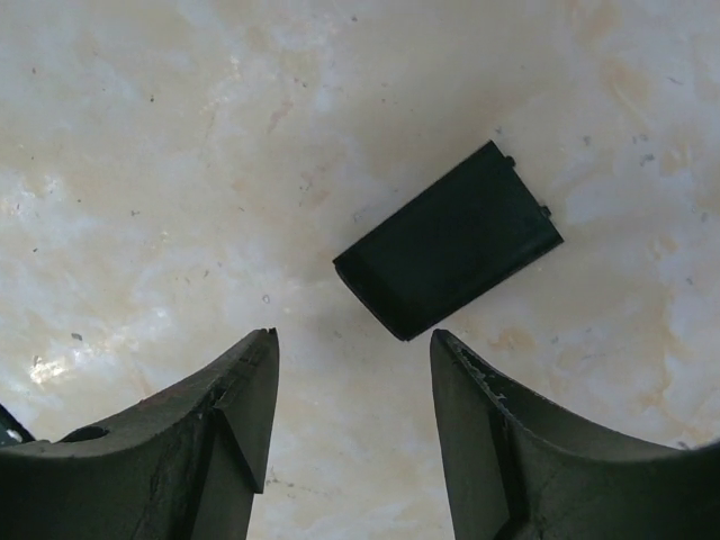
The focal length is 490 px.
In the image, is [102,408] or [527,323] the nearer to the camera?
[527,323]

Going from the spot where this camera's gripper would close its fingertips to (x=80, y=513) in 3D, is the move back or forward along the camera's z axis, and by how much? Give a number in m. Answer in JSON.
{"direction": "back", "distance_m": 0.098}

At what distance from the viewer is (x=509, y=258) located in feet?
0.53

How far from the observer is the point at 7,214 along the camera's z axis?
6.58 inches

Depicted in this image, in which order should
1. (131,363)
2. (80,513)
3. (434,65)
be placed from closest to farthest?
(80,513) < (434,65) < (131,363)

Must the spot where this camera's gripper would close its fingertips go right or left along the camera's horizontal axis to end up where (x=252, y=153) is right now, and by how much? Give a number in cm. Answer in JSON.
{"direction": "left", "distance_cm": 3.1}

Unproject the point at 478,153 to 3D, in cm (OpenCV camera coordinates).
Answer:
(3.6, -3.5, 14.6)

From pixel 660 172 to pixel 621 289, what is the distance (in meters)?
0.04

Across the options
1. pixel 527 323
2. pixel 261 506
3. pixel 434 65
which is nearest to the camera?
pixel 434 65

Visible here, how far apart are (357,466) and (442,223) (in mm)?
116

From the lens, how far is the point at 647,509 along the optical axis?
0.143 ft

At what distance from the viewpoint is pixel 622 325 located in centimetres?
16.9

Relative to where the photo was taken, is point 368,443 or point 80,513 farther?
point 368,443

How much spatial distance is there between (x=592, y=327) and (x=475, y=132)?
8.2cm

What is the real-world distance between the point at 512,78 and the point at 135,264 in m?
0.14

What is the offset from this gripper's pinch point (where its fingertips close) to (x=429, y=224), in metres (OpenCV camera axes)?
(0.025, -0.036, 0.008)

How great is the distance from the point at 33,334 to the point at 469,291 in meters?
0.17

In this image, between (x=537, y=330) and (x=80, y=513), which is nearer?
(x=80, y=513)

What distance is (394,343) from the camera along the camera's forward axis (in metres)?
0.18

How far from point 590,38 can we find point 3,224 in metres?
0.20

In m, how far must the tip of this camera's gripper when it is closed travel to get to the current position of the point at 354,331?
0.03

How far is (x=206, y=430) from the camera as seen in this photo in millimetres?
82

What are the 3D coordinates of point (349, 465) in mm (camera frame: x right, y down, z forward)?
(-5, 84, 209)

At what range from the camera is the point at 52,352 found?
193mm

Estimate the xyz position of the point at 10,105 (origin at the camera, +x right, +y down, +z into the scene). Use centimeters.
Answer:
(-10.8, -5.1, 15.0)

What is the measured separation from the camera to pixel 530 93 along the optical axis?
138 millimetres

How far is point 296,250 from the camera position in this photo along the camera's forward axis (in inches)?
6.50
